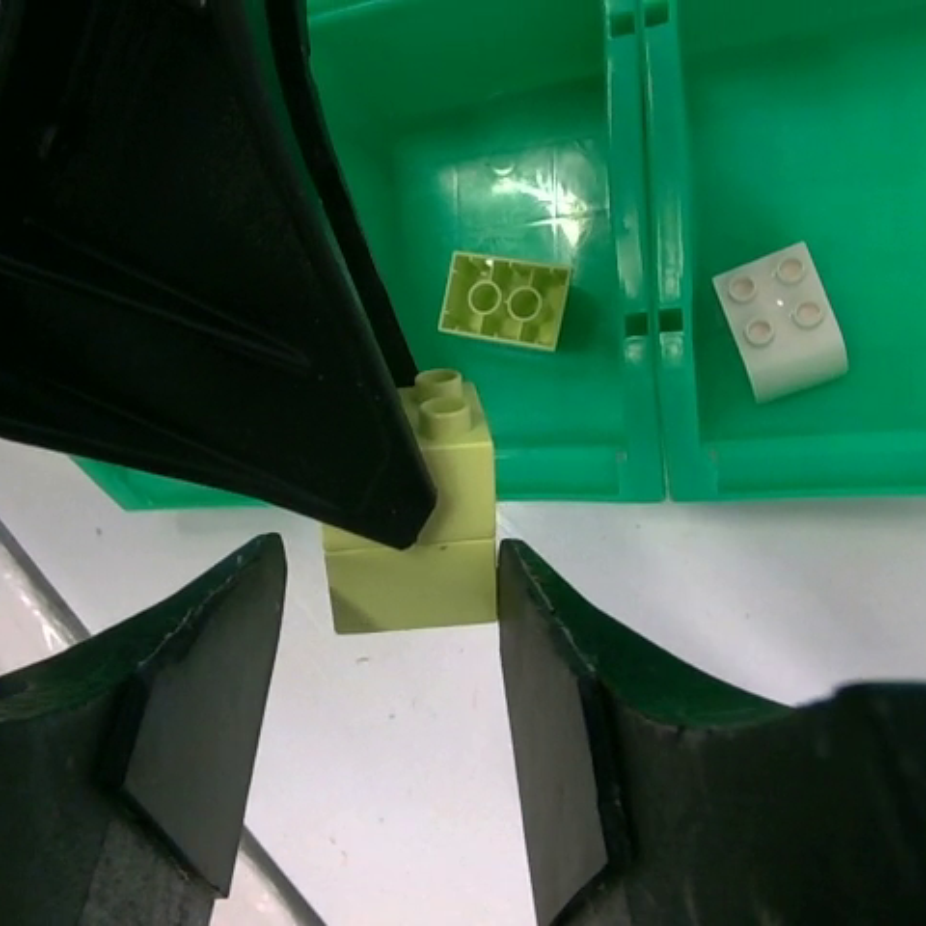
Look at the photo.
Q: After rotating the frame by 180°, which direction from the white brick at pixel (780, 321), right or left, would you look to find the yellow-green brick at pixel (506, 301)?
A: right
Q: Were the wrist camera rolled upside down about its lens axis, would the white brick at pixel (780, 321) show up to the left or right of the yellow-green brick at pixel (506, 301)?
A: left
